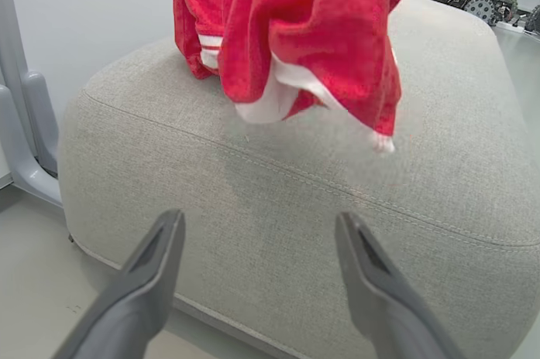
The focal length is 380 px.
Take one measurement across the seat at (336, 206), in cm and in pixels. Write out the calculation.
Physical size ≈ 53.9 cm
Edge pixels: (85, 251), (539, 170)
Apparent size = sqrt((539 - 85)^2 + (251 - 170)^2) = 461 px
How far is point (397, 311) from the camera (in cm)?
7.2
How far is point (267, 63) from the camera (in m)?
0.265
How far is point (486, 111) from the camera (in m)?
0.452
